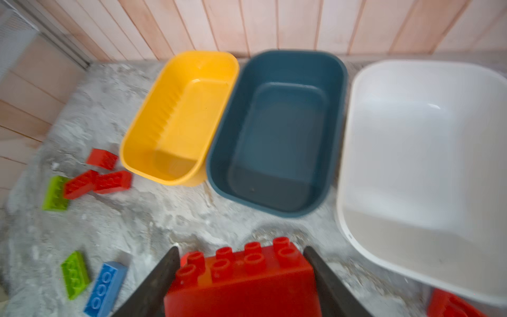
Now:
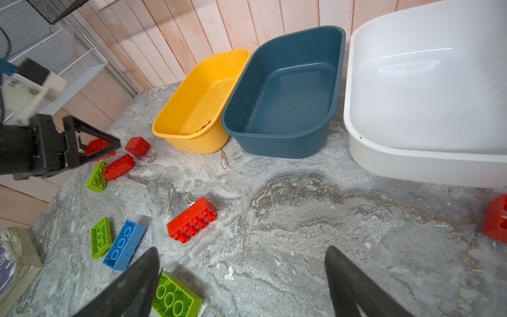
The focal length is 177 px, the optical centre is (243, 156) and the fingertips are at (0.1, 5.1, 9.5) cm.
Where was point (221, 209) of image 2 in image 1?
[207, 257]
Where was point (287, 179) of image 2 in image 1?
[273, 232]
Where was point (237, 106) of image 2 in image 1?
[223, 143]
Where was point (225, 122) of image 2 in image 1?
[211, 175]
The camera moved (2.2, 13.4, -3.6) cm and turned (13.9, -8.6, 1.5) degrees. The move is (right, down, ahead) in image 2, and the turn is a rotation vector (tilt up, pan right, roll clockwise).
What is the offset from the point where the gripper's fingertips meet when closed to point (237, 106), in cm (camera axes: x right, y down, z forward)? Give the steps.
Same point in image 1: (223, 143)
Lens distortion: small
Corrected for the turn = (223, 143) rotated by (-13.9, 8.6, -1.5) degrees = (250, 186)
Shift in y = 186 - 106 = 80 px
Pixels from centre = 186 - 156 = 30 px
Depth = (focal length · move down - pixels from centre · move ahead) / shift = (177 · 13.4 - 30 · (-3.6)) / 80 = (2371.8 - (-108)) / 80 = 2479.8 / 80 = 31.0 cm
Right of the camera ≈ -1.0 cm
Down from the camera ≈ -8.2 cm
Offset = (right, down, depth) - fingertips = (-1.0, -8.2, 31.0) - (0.1, 5.1, 9.5) = (-1.1, -13.3, 21.5) cm
Between the fingers? no
